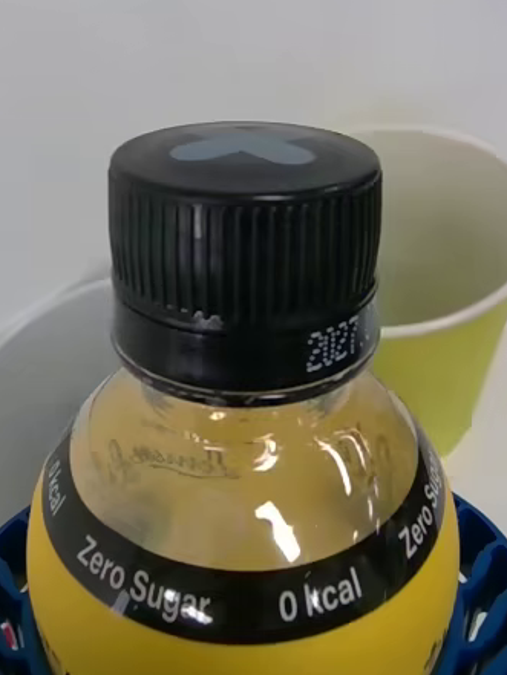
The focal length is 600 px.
Prompt: From this vantage point, how far off is point (x=506, y=8)?
A) 316 mm
B) 534 mm
C) 187 mm
Response: B) 534 mm

Prompt: does point (x=291, y=92) exceed 810 mm in distance from the camera
A) No
B) Yes
Response: A) No

Prompt: From the viewpoint of this shot, is point (x=406, y=6) under 1000 mm away?
A) Yes
B) No
Response: A) Yes

